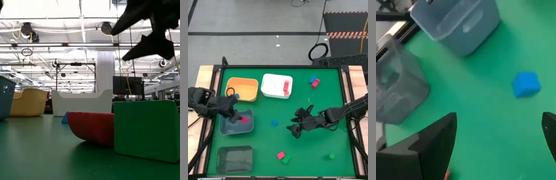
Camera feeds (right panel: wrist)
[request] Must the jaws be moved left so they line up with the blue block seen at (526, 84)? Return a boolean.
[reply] False
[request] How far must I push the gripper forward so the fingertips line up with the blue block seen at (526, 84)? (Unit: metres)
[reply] 0.126
